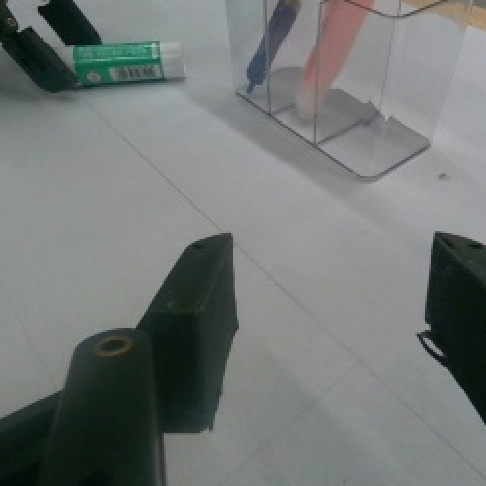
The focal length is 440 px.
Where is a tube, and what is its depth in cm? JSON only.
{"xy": [122, 61], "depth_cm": 29.1}
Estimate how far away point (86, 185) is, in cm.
23.5
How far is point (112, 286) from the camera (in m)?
0.191
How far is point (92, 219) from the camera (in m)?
0.218
